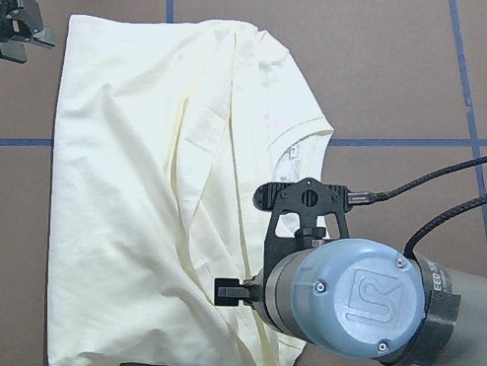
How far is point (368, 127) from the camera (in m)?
0.905
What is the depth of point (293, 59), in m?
0.937
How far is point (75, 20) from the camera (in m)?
0.951
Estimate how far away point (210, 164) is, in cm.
86.5
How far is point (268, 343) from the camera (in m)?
0.783
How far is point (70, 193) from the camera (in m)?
0.856
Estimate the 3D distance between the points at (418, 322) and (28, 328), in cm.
50.5
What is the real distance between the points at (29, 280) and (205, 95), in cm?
32.2
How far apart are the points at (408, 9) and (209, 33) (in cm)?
29.2
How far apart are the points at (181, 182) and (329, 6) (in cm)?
35.7
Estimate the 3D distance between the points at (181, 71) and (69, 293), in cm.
32.7
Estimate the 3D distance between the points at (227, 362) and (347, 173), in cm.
29.3
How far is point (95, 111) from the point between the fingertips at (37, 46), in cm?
17.9
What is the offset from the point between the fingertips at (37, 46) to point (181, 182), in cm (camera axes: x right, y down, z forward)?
15.1, 13.5, 11.8
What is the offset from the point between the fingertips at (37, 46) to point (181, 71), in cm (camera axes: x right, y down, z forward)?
15.1, -1.4, 17.9
